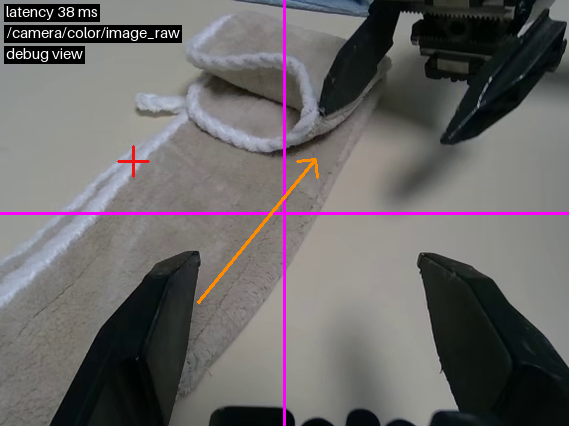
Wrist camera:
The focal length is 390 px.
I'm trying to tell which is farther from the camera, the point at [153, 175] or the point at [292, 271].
the point at [153, 175]

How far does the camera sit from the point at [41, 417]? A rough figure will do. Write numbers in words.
fourteen centimetres

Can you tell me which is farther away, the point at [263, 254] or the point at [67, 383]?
the point at [263, 254]

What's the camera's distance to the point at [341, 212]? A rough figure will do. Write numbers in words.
twenty-three centimetres

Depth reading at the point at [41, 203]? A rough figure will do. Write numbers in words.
twenty-three centimetres

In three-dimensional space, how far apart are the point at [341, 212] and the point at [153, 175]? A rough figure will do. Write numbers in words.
eleven centimetres

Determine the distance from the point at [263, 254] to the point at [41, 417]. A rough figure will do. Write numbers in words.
twelve centimetres

